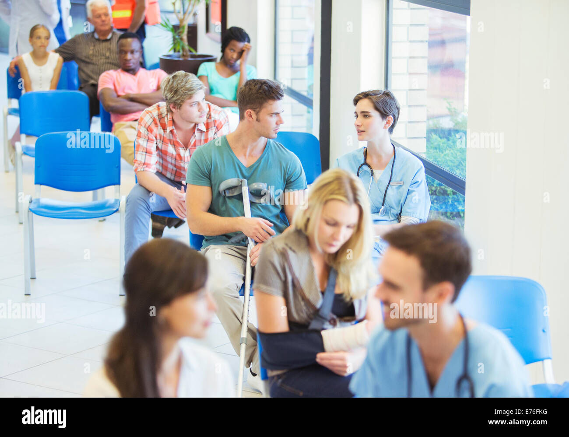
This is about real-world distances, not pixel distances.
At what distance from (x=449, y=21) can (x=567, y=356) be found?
73.7 inches

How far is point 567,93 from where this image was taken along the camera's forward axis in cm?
228

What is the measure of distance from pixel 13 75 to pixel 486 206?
18.4 feet

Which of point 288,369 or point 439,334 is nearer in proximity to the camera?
point 439,334

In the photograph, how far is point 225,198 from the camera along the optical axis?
294 cm

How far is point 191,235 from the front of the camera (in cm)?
314

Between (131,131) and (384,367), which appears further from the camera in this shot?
(131,131)

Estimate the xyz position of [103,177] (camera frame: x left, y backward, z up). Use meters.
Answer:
(1.17, -4.28, 0.26)

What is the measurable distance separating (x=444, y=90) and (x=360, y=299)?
207cm

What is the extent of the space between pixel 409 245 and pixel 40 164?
11.4 ft

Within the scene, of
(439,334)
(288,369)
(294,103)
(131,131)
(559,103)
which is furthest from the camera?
(294,103)

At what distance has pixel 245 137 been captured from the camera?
2988 millimetres

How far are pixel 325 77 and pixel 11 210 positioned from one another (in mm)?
2994

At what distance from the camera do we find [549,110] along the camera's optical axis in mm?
2348

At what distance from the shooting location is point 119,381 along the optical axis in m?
1.14

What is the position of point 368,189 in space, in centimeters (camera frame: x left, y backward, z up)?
(-39, -304, 13)

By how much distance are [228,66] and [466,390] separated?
17.7 feet

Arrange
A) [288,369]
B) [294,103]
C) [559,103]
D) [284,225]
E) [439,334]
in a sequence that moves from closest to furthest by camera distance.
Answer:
[439,334] < [288,369] < [559,103] < [284,225] < [294,103]

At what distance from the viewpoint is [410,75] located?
4141 mm

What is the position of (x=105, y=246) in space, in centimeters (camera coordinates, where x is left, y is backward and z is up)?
(133, -491, -21)

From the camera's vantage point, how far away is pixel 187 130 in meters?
3.82

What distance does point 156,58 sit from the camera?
8500 mm

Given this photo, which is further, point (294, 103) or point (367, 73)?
point (294, 103)
